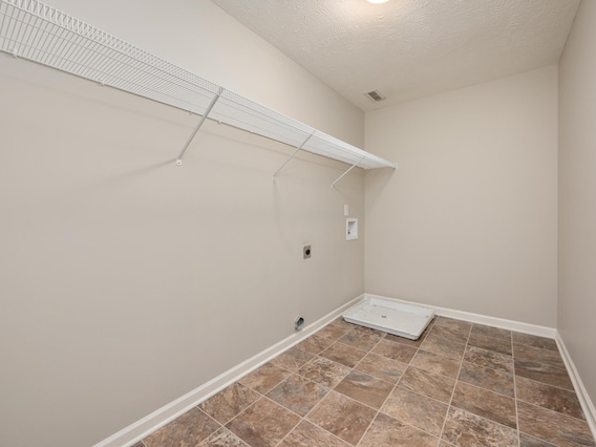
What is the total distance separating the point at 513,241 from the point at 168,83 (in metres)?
3.25

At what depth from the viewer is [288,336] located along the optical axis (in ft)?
7.68

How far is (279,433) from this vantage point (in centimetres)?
142

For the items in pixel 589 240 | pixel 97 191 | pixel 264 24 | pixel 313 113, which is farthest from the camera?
pixel 313 113

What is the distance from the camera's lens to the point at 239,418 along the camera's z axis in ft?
5.01

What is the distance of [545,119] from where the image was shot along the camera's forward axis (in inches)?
101

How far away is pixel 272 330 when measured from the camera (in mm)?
2183

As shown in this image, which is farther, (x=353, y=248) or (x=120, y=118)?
(x=353, y=248)

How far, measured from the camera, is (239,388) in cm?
179

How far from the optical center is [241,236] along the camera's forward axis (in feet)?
6.29

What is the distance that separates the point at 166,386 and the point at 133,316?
0.48 meters

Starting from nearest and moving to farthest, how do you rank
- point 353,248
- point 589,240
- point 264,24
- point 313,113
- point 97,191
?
point 97,191, point 589,240, point 264,24, point 313,113, point 353,248

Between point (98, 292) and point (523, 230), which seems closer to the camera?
point (98, 292)

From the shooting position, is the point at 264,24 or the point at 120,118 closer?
the point at 120,118

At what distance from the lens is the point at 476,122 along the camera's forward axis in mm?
2867

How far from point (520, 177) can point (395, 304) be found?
187 centimetres

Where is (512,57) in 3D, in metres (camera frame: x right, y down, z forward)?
(1.86, -1.44, 2.37)

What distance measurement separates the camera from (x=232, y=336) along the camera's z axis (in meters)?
1.86

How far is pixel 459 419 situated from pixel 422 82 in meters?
2.88

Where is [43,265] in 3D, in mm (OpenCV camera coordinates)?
(-1060, 177, 1063)

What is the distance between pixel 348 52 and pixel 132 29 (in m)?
1.66

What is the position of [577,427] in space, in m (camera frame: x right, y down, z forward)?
(1.51, 1.11, 1.50)

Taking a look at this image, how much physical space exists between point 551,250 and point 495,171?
0.88 m
